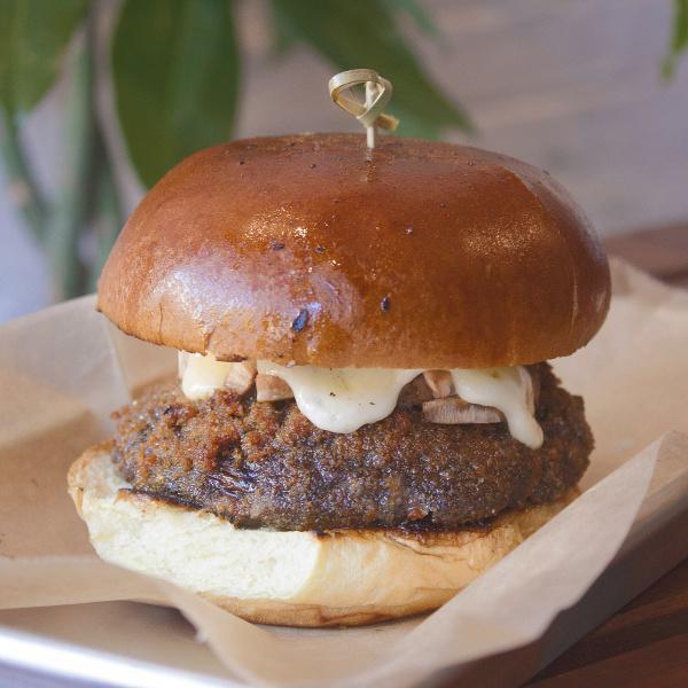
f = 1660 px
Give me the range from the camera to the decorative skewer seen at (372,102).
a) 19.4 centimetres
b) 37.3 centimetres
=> b) 37.3 centimetres
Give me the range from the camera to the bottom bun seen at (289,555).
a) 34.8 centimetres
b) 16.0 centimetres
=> a) 34.8 centimetres
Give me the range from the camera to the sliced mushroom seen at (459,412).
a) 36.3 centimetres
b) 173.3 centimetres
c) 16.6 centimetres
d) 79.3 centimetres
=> a) 36.3 centimetres
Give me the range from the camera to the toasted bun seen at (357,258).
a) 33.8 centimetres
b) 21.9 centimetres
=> a) 33.8 centimetres
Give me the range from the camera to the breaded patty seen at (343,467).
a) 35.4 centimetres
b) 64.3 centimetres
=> a) 35.4 centimetres
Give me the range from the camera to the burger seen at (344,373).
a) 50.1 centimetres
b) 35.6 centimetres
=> b) 35.6 centimetres
